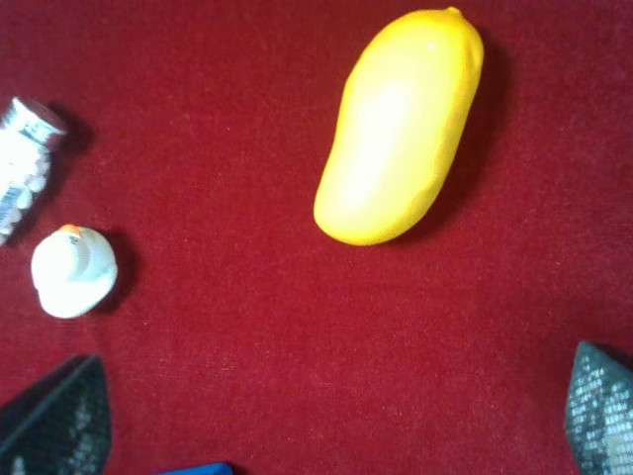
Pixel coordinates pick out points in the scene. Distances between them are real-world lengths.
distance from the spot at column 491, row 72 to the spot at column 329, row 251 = 12.8 cm
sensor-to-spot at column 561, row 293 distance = 32.6 cm
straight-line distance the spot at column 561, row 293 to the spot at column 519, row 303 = 2.2 cm
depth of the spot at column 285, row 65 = 32.6 cm
